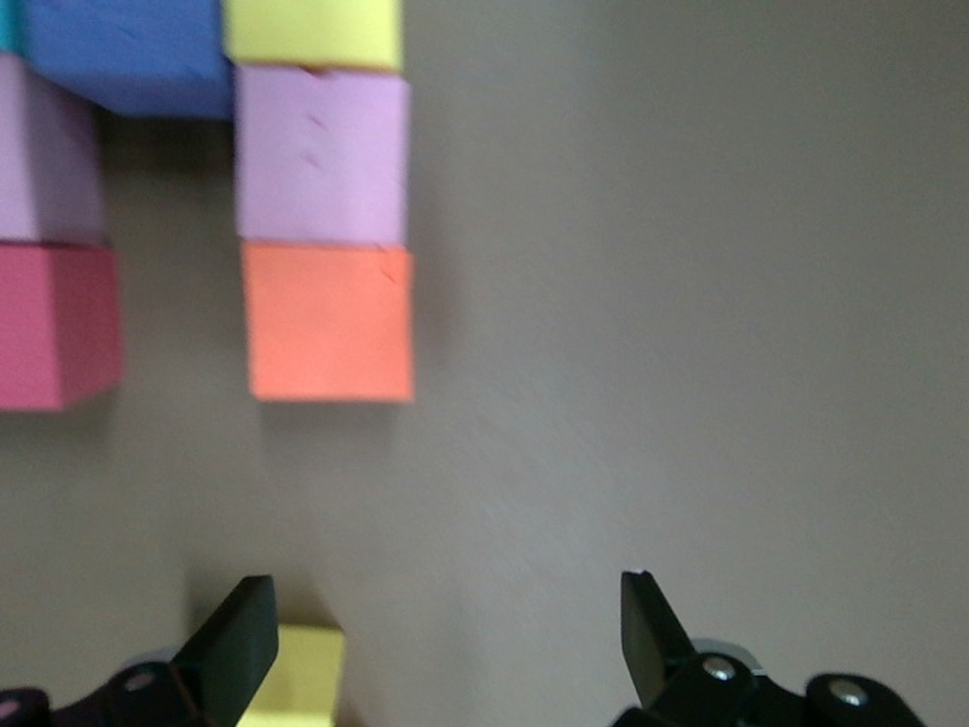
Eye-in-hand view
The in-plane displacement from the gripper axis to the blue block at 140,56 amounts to 11.0 cm to the left and 16.2 cm up.
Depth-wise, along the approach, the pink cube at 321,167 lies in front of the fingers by 6.7 cm.
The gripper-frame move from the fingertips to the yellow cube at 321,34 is 4.7 cm to the left, 17.1 cm up and 6.3 cm forward.
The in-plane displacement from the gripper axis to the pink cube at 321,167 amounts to 5.0 cm to the left and 12.6 cm up.
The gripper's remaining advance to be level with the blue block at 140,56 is 5.8 cm.
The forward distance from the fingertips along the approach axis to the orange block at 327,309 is 7.0 cm.
